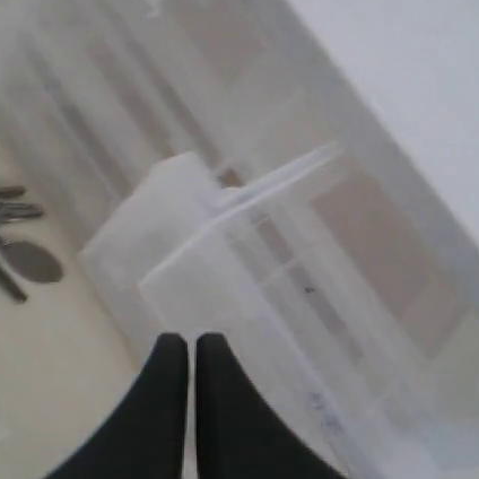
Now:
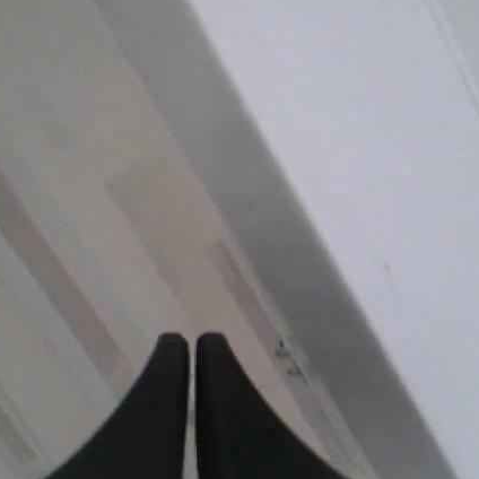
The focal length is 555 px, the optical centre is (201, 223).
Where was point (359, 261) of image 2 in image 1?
[466, 212]
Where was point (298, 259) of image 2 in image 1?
[427, 207]
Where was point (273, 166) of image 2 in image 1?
[409, 158]
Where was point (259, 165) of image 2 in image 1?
[402, 158]
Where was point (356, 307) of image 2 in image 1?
[463, 233]
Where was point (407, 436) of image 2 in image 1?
out of view
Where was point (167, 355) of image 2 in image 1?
on the gripper
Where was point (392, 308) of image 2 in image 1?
out of view
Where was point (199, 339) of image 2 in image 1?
on the gripper
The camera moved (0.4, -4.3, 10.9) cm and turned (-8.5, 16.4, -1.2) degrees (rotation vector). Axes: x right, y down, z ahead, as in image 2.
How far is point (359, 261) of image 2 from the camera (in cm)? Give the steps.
In image 1: (466, 212)
Lens distortion: small
Without the rotation = (466, 212) rotated by (8.5, -16.4, 1.2) degrees = (293, 136)
Parallax in y = 136 − 261 = -125 px
Pixels from centre = 136 − 223 = -87 px
Depth = (focal length × move down − pixels from centre × move ahead) / parallax = (555 × (-4.3) − (-87) × 10.9) / (-125) = (-2386.5 − (-948.3)) / (-125) = -1438.2 / (-125) = 11.5 cm
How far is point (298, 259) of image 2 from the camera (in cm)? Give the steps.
In image 1: (427, 207)
Lens distortion: small
Without the rotation = (427, 207) rotated by (8.5, -16.4, 1.2) degrees = (260, 130)
Parallax in y = 130 − 259 = -129 px
Pixels from centre = 130 − 223 = -93 px
Depth = (focal length × move down − pixels from centre × move ahead) / parallax = (555 × (-4.3) − (-93) × 10.9) / (-129) = (-2386.5 − (-1013.7)) / (-129) = -1372.8 / (-129) = 10.6 cm
